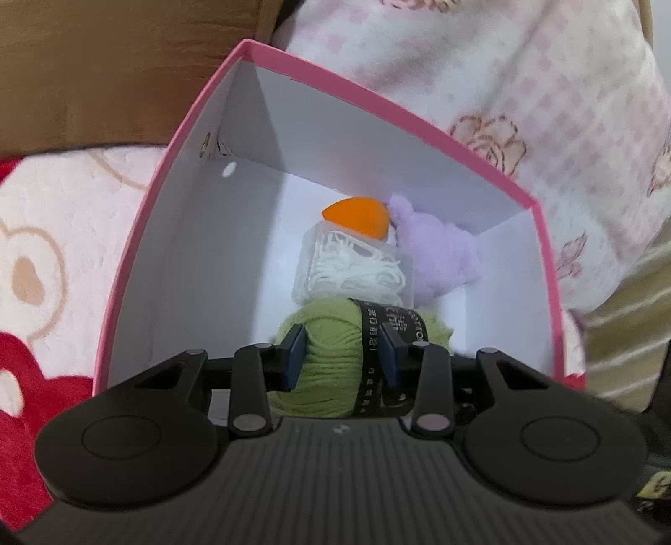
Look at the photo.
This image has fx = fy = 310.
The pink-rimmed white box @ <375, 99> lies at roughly 18.2 cm from the camera.
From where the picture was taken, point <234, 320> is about 19.8 cm away.
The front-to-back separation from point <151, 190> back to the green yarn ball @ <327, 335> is 4.8 cm.
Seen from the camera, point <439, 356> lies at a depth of 9.3 cm.
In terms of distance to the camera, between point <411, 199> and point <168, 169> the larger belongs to point <411, 199>.
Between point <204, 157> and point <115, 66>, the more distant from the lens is point <204, 157>.
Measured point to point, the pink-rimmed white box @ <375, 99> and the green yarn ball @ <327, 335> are 14.6 cm apart.
